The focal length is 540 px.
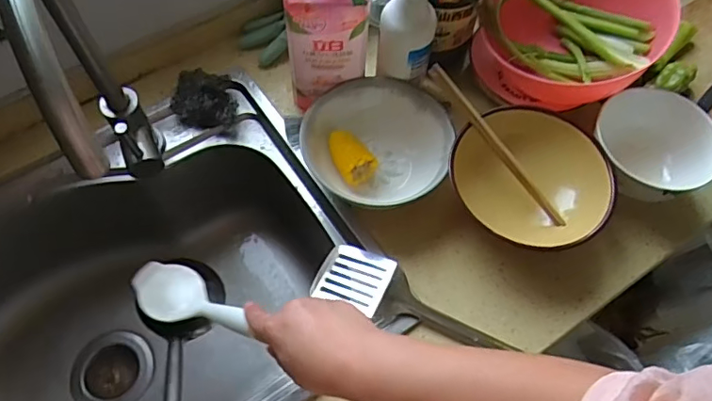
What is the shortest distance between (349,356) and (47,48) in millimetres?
282

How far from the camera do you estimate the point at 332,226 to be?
0.650 meters

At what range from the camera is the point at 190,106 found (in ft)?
2.247

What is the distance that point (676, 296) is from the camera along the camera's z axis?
736 millimetres

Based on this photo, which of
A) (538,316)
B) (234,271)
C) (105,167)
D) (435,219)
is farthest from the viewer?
(234,271)

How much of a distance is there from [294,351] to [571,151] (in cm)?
37.3

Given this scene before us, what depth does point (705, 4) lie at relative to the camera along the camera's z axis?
71.9cm

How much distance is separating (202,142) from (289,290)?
0.243m

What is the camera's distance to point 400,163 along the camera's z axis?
0.653 meters

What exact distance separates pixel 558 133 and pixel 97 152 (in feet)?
1.504

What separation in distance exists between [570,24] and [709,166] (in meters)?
0.221

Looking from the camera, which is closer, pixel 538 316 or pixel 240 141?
pixel 538 316

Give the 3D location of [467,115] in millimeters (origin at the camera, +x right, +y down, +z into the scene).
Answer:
(125, -96, 610)

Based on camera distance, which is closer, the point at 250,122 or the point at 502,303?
the point at 502,303

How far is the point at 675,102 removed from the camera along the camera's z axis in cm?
58.6

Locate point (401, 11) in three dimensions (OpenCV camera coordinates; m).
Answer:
(0.049, -0.201, 0.578)

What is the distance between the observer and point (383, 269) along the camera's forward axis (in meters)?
0.600

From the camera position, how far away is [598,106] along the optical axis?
654 mm

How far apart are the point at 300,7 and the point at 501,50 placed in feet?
0.840

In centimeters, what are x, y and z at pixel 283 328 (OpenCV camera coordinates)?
(-5.7, 10.1, 43.0)

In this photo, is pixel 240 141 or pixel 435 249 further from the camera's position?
pixel 240 141

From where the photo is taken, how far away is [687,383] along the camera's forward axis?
0.895ft

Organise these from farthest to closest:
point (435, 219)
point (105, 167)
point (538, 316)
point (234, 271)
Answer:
point (234, 271) → point (435, 219) → point (538, 316) → point (105, 167)
